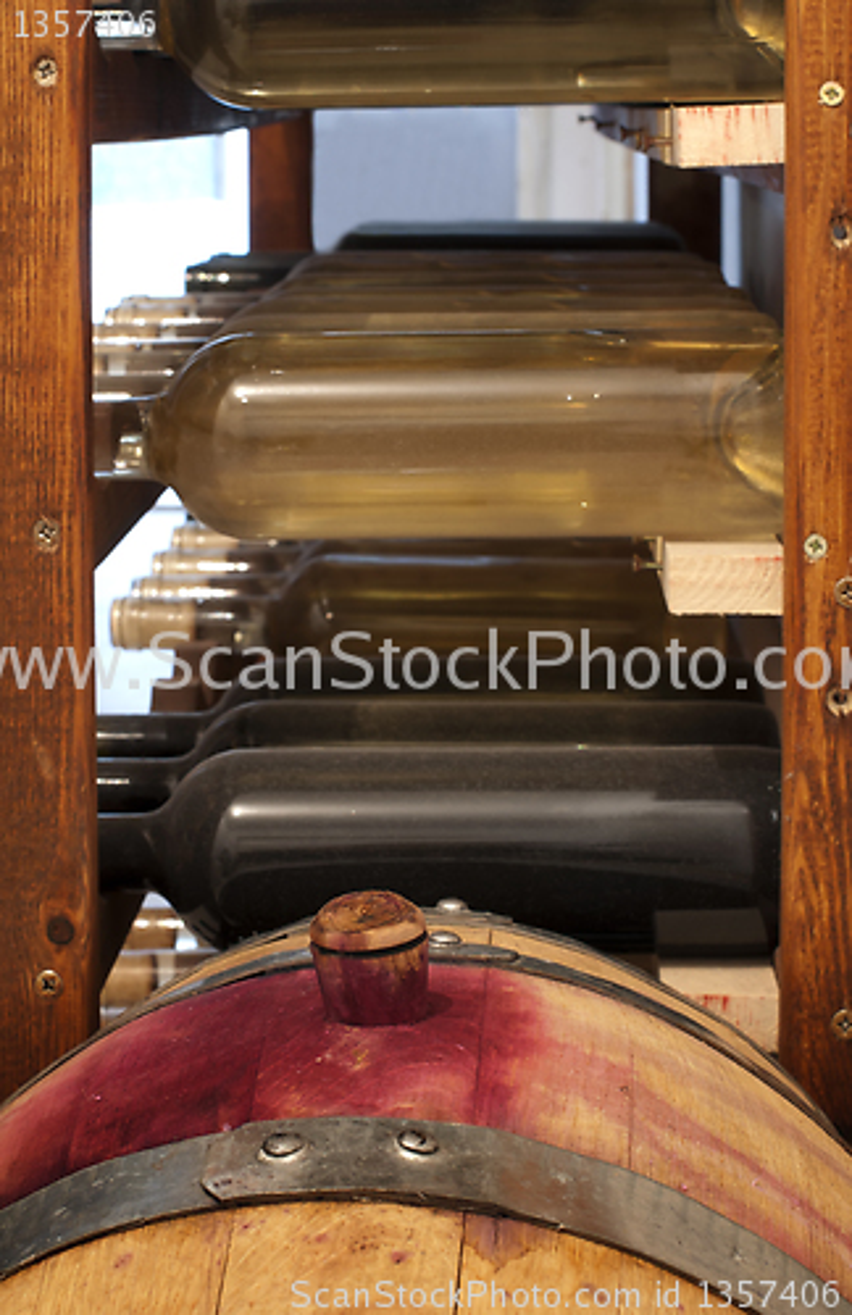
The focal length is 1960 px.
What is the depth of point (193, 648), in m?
0.95
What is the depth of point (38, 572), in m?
0.67
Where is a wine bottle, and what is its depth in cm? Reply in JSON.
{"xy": [456, 835], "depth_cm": 72.5}
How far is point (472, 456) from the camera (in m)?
0.73
